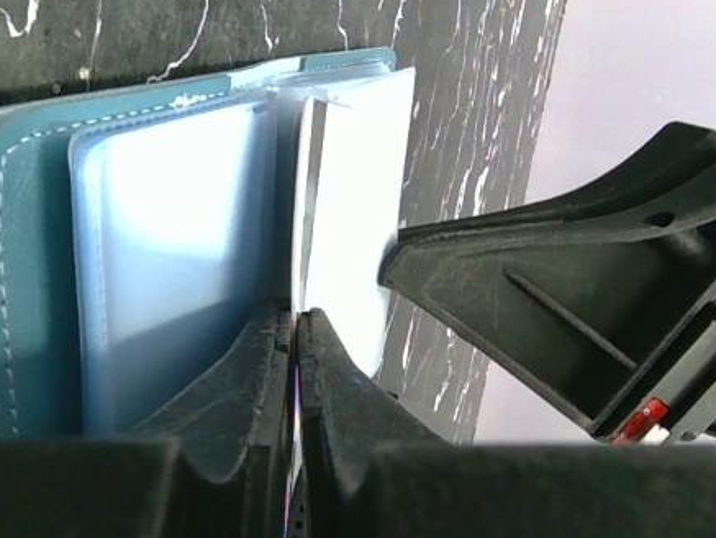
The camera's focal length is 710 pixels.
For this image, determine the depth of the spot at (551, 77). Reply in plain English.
Somewhere near 0.669m.
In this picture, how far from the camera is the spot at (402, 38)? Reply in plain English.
The camera is 0.235m from the spot at (402, 38).
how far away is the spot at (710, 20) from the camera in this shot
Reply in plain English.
It's roughly 0.626m from the lens.
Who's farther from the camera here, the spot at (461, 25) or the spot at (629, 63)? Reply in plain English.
It would be the spot at (629, 63).
